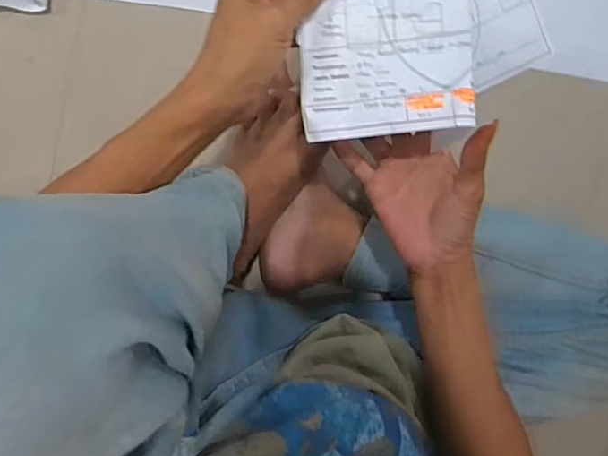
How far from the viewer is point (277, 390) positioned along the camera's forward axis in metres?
0.40

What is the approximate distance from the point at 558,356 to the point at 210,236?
38.6cm

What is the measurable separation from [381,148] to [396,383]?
200 mm

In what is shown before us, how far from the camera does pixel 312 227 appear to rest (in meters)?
0.55

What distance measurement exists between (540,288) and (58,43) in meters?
0.56

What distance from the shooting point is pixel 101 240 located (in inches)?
6.87

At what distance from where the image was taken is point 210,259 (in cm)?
32.9

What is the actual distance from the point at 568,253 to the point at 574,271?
1.06 inches

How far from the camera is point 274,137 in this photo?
0.50 m

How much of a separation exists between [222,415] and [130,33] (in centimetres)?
41.2

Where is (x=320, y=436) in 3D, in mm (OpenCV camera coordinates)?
(13, 141, 375)

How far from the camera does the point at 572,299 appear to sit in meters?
0.51

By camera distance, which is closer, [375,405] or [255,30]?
[255,30]

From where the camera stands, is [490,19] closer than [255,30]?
No

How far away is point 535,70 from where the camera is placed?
0.55 m

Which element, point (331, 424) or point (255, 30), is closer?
point (255, 30)

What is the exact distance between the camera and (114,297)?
0.535ft

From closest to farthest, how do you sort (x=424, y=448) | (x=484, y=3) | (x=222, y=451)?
(x=222, y=451), (x=424, y=448), (x=484, y=3)

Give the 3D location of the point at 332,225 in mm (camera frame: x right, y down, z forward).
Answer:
(32, -4, 551)

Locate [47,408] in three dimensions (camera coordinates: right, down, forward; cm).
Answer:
(-6.1, 4.3, 13.8)

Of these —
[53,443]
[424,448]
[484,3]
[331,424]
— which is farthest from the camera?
[484,3]

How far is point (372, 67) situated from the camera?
0.35 meters

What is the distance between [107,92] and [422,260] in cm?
38.6
